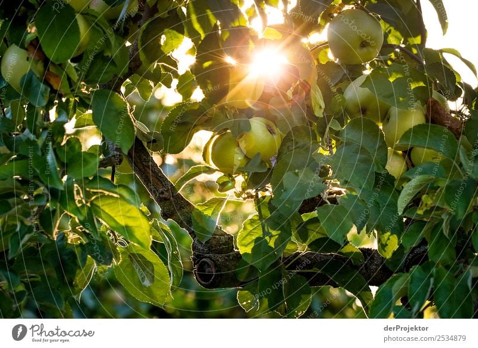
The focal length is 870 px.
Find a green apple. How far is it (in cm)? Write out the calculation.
Pixel: (355, 36)
Opposite edges: (330, 23), (379, 50)
Apparent span = √((379 - 330)² + (50 - 23)²) = 56 px
True span ≈ 7.1 cm
Depth = focal length × true span / apparent span = 870 × 7.1 / 56 = 110.3 cm
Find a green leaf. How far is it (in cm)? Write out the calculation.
Pixel: (171, 253)
Opposite edges: (161, 222), (180, 283)
Apparent span = √((180 - 161)² + (283 - 222)²) = 64 px
True span ≈ 8.7 cm
Depth = focal length × true span / apparent span = 870 × 8.7 / 64 = 118.3 cm
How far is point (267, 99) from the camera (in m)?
1.113
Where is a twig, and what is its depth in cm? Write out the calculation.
Pixel: (404, 51)
Opposite edges: (385, 43), (424, 63)
Apparent span = √((424 - 385)² + (63 - 43)²) = 44 px
True span ≈ 5.7 cm
Depth = focal length × true span / apparent span = 870 × 5.7 / 44 = 112.7 cm
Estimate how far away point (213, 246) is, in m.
1.227
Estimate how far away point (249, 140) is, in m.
1.070
